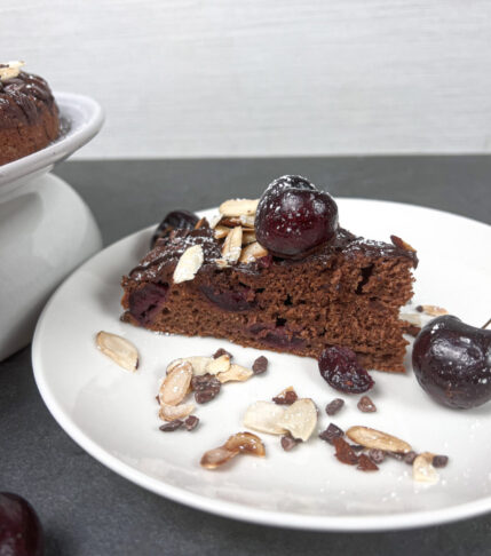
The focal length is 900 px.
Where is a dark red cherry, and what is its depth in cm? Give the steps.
Location: (294, 217)
Endpoints: (256, 237), (332, 199)
Size in pixels = sqrt((332 - 256)^2 + (237 - 199)^2) = 85 px
Actual size ≈ 2.5 cm
Depth = focal length * actual size / size in pixels = 900 * 2.5 / 85 = 26.5 cm
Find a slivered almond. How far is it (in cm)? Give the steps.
Location: (377, 439)
Endpoints: (346, 431), (410, 449)
Size in pixels = sqrt((410 - 346)^2 + (449 - 431)^2) = 66 px
Actual size ≈ 1.8 cm
Depth = focal length * actual size / size in pixels = 900 * 1.8 / 66 = 24.5 cm
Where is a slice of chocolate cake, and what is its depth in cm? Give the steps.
Location: (277, 279)
Endpoints: (137, 265), (410, 293)
Size in pixels = sqrt((410 - 137)^2 + (293 - 265)^2) = 274 px
Actual size ≈ 8.7 cm
Depth = focal length * actual size / size in pixels = 900 * 8.7 / 274 = 28.6 cm
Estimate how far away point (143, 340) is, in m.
0.294
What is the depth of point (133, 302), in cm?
29.8
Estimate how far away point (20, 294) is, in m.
0.291
